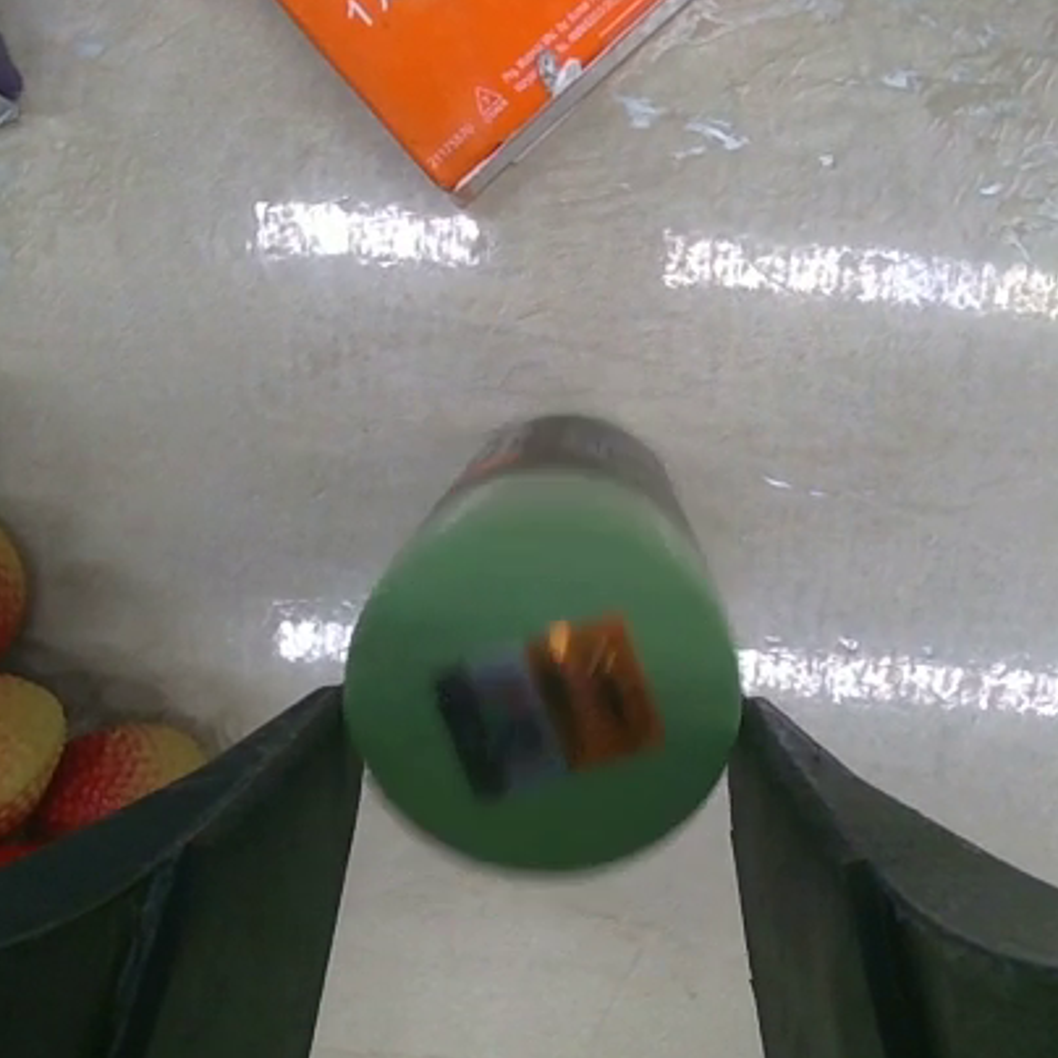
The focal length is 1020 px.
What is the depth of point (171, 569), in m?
0.230
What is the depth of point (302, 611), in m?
0.232
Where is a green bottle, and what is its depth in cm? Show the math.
Position in the image: (543, 700)
Opposite edges: (409, 542), (717, 777)
Apparent size = sqrt((717 - 409)**2 + (777 - 542)**2) = 387 px
Actual size ~ 4.7 cm
Depth = focal length * actual size / apparent size = 1020 * 4.7 / 387 = 12.4 cm
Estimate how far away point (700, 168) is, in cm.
21.5
